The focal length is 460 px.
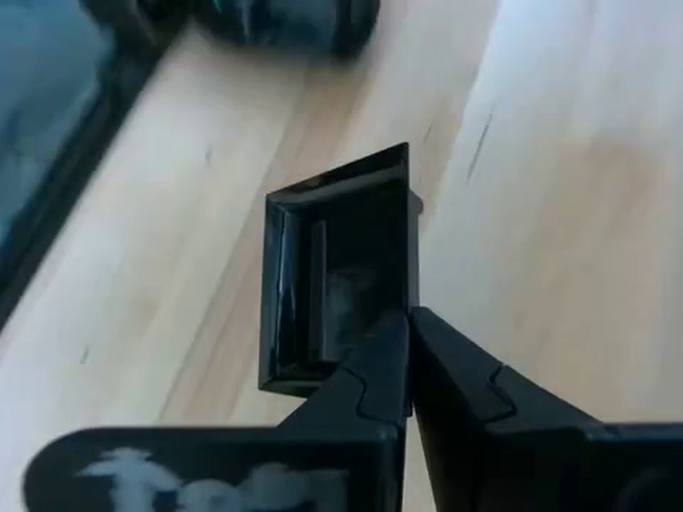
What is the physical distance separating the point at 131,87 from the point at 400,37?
126mm

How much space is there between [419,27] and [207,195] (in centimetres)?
12.8

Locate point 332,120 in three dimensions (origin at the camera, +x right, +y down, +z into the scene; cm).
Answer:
(-0.4, -6.0, 20.7)

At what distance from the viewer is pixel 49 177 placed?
0.20 m

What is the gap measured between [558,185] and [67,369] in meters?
0.21

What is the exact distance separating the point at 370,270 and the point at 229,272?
0.07 m

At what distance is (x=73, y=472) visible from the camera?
3.7 centimetres

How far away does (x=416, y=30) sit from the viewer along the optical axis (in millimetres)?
220

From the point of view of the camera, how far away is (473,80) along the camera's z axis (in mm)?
210

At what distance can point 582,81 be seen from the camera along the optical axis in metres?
0.21

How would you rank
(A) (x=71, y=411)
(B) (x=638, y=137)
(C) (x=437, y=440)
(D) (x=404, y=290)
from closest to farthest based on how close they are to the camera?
(C) (x=437, y=440) → (D) (x=404, y=290) → (A) (x=71, y=411) → (B) (x=638, y=137)

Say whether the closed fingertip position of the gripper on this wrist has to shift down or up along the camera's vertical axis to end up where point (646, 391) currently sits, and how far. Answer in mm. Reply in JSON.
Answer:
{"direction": "down", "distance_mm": 32}

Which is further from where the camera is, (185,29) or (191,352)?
(185,29)

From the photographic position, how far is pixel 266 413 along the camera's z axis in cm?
17.0

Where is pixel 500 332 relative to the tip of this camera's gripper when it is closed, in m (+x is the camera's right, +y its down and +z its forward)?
(0.042, 0.011, 0.065)

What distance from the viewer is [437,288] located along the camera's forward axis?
0.18 metres

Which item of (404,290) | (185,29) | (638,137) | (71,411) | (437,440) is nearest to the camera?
(437,440)

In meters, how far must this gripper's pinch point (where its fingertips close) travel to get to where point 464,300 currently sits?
0.08

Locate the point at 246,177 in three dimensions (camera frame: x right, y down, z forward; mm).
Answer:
(-40, -33, 200)

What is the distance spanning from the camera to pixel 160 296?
0.610 feet

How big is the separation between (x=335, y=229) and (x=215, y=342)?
0.229 feet

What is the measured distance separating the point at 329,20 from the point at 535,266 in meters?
0.13

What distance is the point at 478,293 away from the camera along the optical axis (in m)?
0.18

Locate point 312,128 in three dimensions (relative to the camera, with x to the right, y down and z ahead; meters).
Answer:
(-0.012, -0.056, 0.206)

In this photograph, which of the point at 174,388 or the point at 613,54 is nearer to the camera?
the point at 174,388

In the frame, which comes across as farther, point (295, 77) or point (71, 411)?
point (295, 77)

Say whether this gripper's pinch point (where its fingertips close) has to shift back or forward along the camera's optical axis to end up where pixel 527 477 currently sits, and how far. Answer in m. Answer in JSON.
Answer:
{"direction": "back", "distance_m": 0.060}
